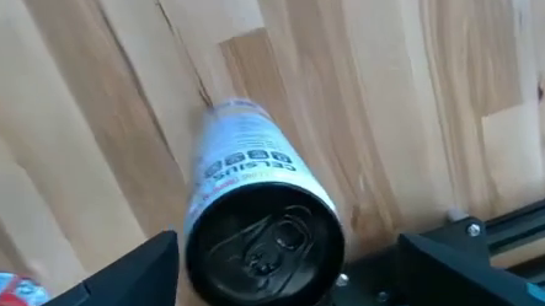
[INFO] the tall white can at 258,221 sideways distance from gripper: 1.1 centimeters left
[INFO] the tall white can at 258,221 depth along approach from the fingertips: 2.4 centimeters
